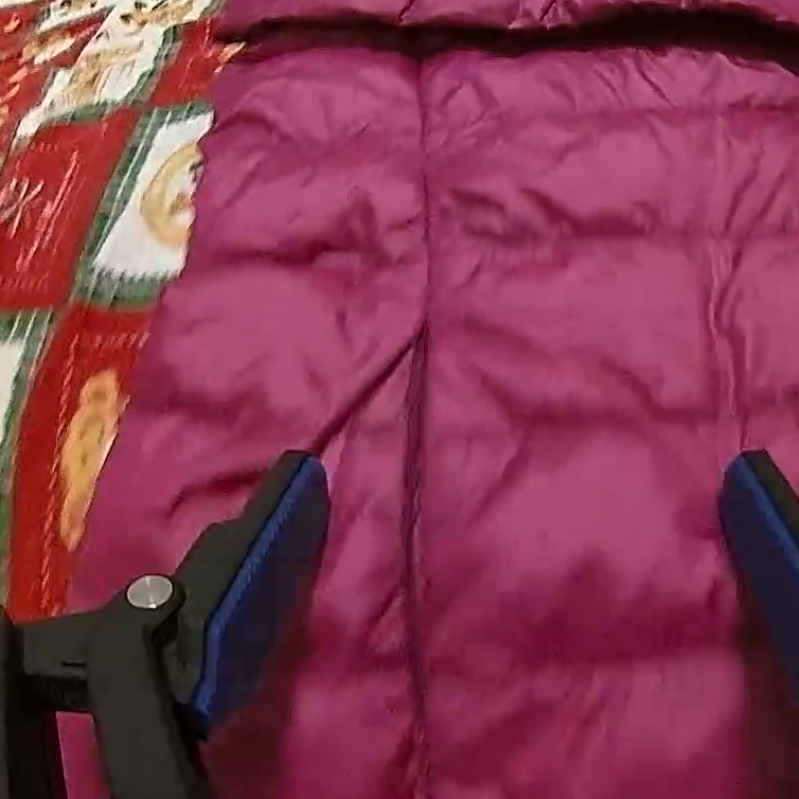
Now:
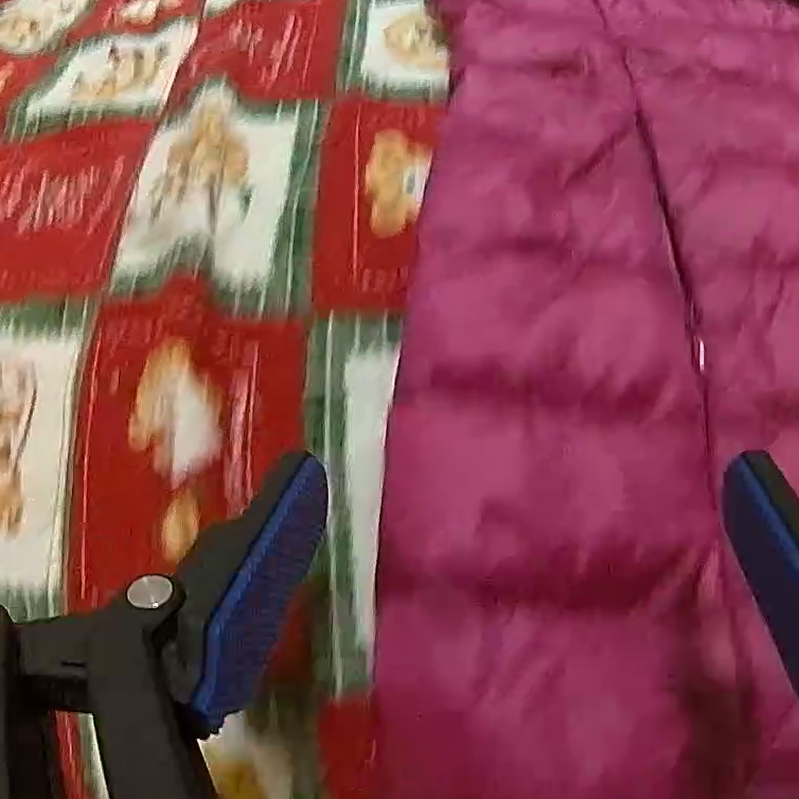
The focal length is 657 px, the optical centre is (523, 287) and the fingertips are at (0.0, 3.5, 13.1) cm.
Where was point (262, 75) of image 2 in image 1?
[17, 262]
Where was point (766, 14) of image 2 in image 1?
[694, 80]
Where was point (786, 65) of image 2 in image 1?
[709, 175]
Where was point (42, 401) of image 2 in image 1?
out of view
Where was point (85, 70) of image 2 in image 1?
out of view
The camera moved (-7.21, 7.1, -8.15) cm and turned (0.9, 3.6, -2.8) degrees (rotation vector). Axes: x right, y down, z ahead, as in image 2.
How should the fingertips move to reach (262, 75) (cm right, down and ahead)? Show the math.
Match in image 1: (17, 262)
Lens distortion: too large to triangulate
Depth by eye ≈ 23.7 cm
Right of the camera ≈ -10.4 cm
Down from the camera ≈ -8.4 cm
Offset = (right, down, depth) - fingertips = (-10.4, -8.4, 23.7) - (0.0, 3.5, 13.1) = (-10.4, -11.9, 10.6) cm
Would the fingertips close on that exact spot? no
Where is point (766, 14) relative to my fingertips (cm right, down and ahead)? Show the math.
Match in image 1: (694, 80)
Lens distortion: too large to triangulate
Depth by eye ≈ 28.2 cm
Right of the camera ≈ 11.7 cm
Down from the camera ≈ -13.2 cm
Offset = (right, down, depth) - fingertips = (11.7, -13.2, 28.2) - (0.0, 3.5, 13.1) = (11.7, -16.7, 15.1) cm
Would the fingertips close on that exact spot? no
